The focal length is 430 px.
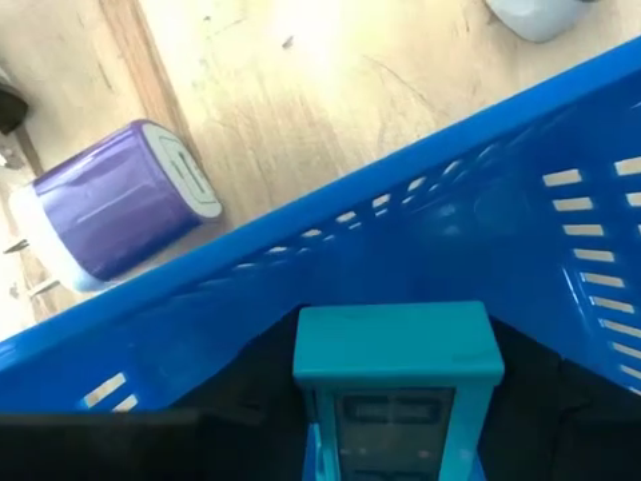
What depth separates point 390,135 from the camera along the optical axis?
0.115 meters

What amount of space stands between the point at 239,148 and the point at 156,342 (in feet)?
0.193

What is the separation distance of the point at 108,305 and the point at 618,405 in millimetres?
78

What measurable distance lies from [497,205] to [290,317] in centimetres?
6.3

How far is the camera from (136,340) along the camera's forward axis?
12.1 centimetres

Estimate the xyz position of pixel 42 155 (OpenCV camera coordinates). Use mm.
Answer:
(-77, -24, 125)

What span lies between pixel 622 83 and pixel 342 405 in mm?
66

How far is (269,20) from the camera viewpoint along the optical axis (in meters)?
0.116

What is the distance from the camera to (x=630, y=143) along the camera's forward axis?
0.076 meters

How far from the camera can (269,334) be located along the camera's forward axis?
0.087m

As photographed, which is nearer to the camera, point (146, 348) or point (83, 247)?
point (83, 247)

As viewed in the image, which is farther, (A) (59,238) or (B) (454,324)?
(A) (59,238)

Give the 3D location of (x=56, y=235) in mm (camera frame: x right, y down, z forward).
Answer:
(-55, -1, 94)

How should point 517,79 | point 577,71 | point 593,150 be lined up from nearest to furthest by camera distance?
point 577,71
point 593,150
point 517,79

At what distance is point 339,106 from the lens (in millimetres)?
116

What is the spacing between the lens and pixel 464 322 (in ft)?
0.237

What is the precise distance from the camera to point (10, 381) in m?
0.079
